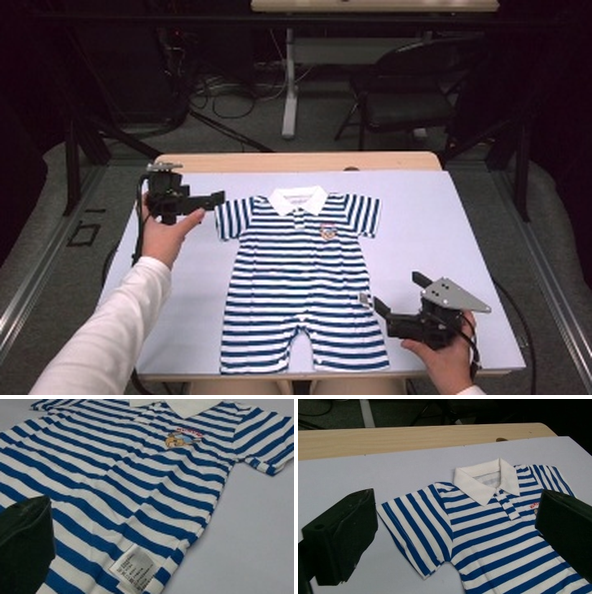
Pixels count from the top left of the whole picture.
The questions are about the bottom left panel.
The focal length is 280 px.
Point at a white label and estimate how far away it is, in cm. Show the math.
Pixel: (135, 569)
Opposite edges: (122, 556), (148, 582)
Size in pixels = √((148 - 122)² + (582 - 556)²) = 37 px
Physical size ≈ 2.3 cm
Distance = focal length × physical size / size in pixels = 280 × 2.3 / 37 = 17.4 cm
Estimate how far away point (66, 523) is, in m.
0.22
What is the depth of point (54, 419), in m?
0.37
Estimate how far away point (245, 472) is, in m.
0.26
